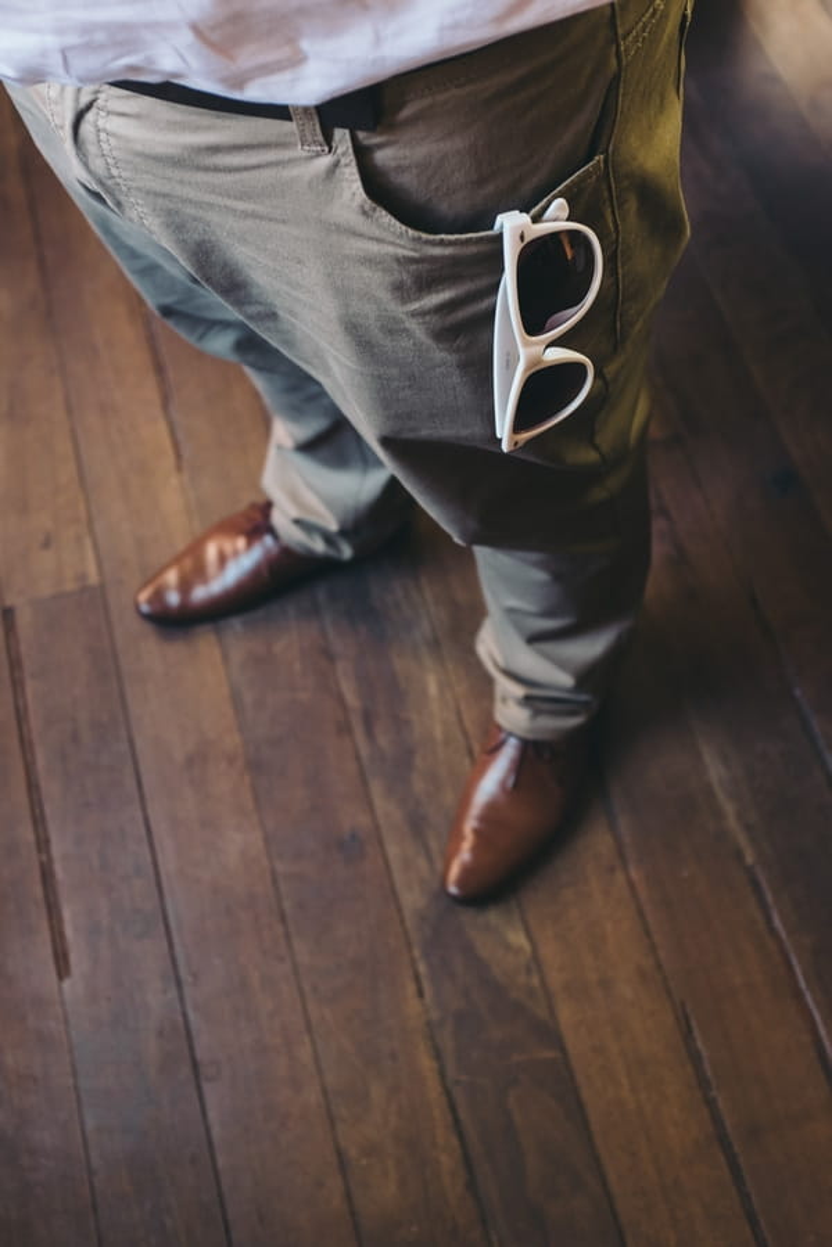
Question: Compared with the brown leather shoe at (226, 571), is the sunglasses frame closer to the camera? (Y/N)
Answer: Y.

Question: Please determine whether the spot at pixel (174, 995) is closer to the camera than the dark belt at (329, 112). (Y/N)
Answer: N.

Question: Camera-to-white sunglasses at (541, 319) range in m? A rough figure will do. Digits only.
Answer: 1.0

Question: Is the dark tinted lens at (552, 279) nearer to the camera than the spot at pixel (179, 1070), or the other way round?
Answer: dark tinted lens at (552, 279)

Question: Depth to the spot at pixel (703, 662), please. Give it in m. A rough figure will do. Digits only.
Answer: 1.6

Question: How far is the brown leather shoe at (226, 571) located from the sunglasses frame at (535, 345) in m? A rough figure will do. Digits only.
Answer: 0.7

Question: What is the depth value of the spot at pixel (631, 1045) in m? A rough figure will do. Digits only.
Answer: 1.5

